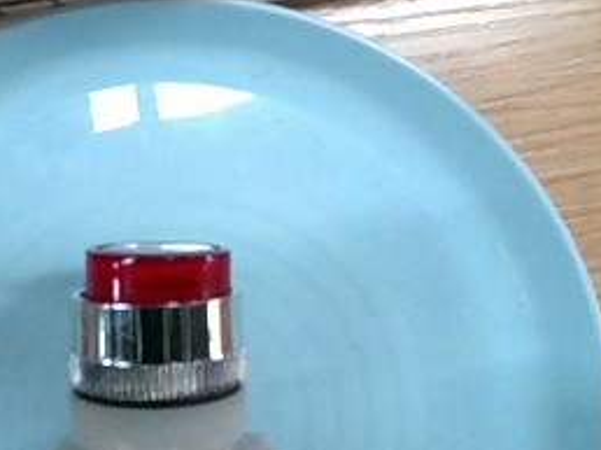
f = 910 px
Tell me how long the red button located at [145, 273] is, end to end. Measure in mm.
22 mm

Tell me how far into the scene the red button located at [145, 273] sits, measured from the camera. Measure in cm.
13.6 cm

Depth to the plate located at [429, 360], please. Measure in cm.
20.2 cm

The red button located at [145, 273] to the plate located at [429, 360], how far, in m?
0.092 m

